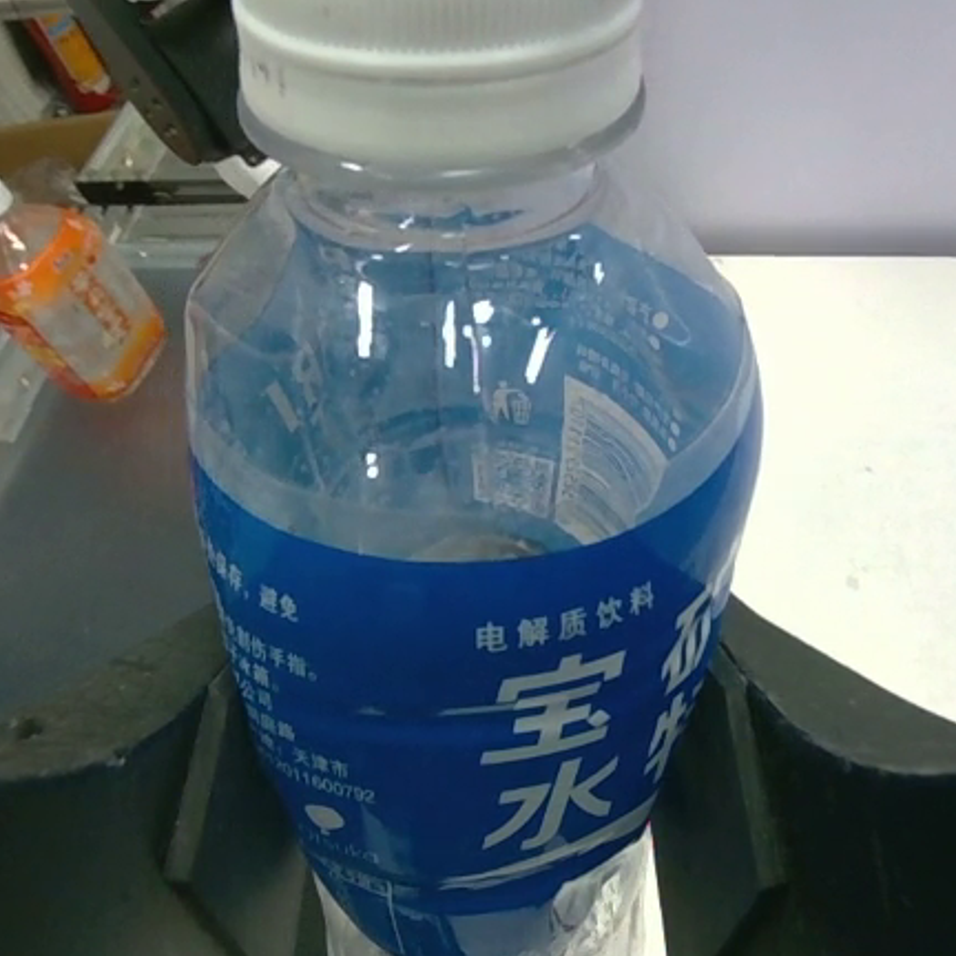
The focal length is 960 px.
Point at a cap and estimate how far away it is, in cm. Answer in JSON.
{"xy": [434, 23], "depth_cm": 6.6}
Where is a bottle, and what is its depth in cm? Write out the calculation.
Location: (63, 293)
Edge pixels: (6, 329), (100, 235)
Size in pixels = √((100 − 6)² + (329 − 235)²) = 133 px
Actual size ≈ 10.1 cm
Depth = focal length × actual size ÷ size in pixels = 960 × 10.1 ÷ 133 = 72.9 cm
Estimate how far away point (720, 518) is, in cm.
8.5
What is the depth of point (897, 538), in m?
0.619
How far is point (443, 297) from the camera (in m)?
0.077
